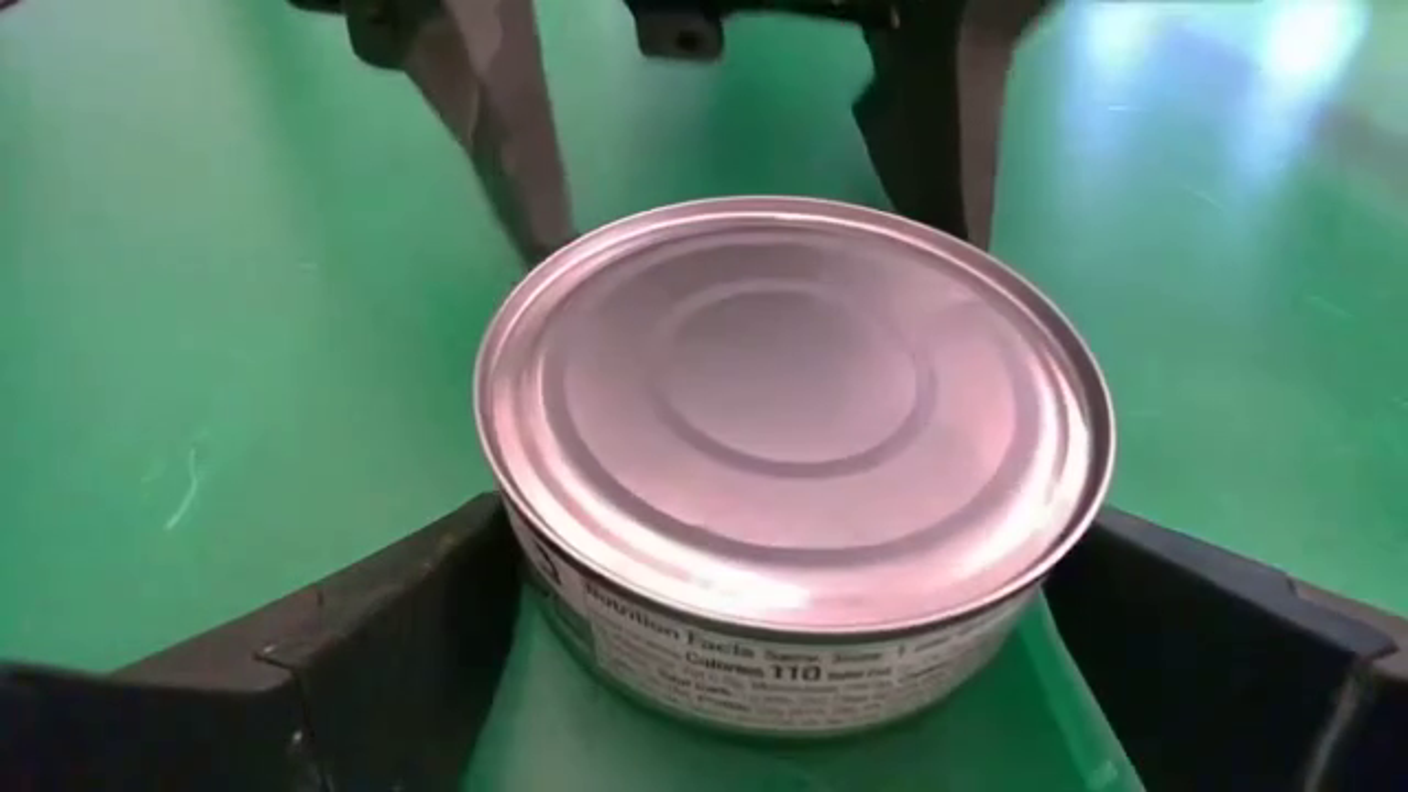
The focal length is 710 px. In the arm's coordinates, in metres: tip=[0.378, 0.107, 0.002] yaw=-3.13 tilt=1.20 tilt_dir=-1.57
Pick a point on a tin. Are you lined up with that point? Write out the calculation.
Tin: pixel (793, 419)
Spot straight below the gripper: (780, 519)
Error right in the picture ≈ 0.000 m
Error up in the picture ≈ 0.002 m
Picture right, in the arm's axes = (cos(yaw), sin(yaw)) = (cos(-3.13), sin(-3.13)) = (-1.000, -0.012)
Picture up, in the arm's axes = (-sin(yaw), cos(yaw)) = (0.012, -1.000)
Move = error right * picture right + error up * picture up = 0.000 * (-1.000, -0.012) + 0.002 * (0.012, -1.000) = (0.000, -0.002) m
New position = tip + move = (0.378, 0.107) + (0.000, -0.002) = (0.378, 0.105) m
Length of the move = sqrt(0.000^2 + (-0.002)^2) = 0.002 m
Lined up (within 0.02 m)? 0.002 < 0.02, so yes
